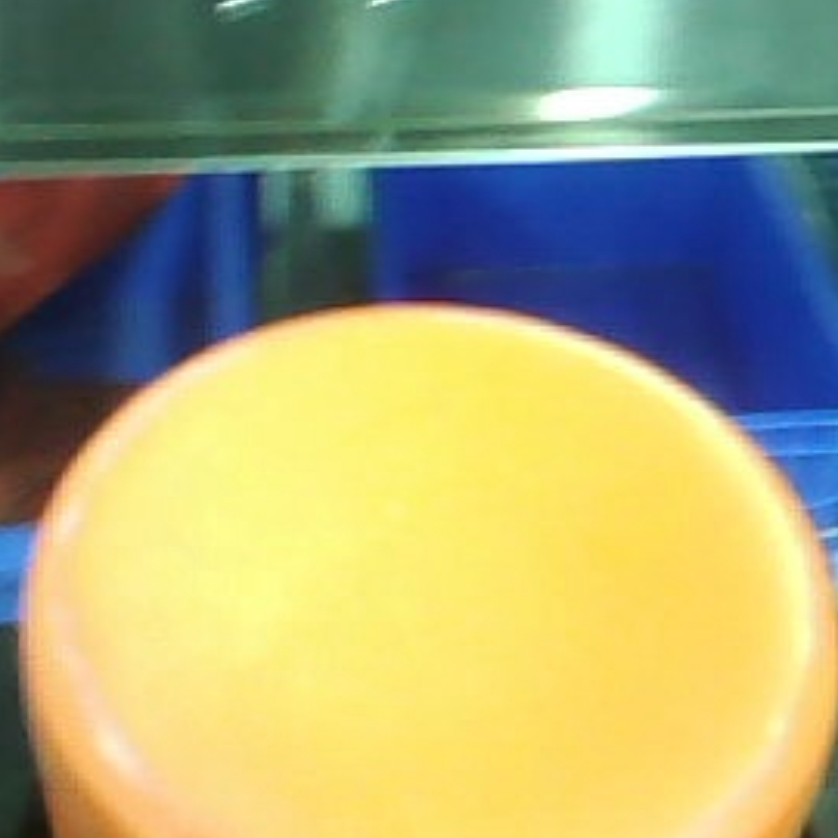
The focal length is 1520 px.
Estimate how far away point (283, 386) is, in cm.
9.6
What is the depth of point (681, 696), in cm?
8.1
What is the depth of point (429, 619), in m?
0.08
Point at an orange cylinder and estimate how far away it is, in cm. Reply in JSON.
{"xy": [432, 659], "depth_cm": 8.2}
